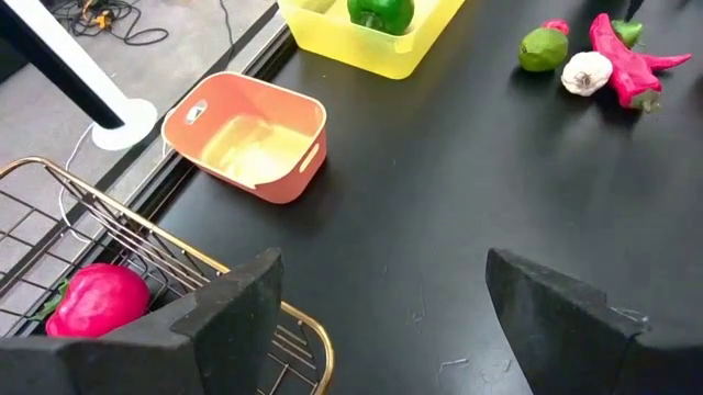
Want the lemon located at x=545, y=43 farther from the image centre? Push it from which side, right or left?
left

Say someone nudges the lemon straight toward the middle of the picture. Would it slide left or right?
left

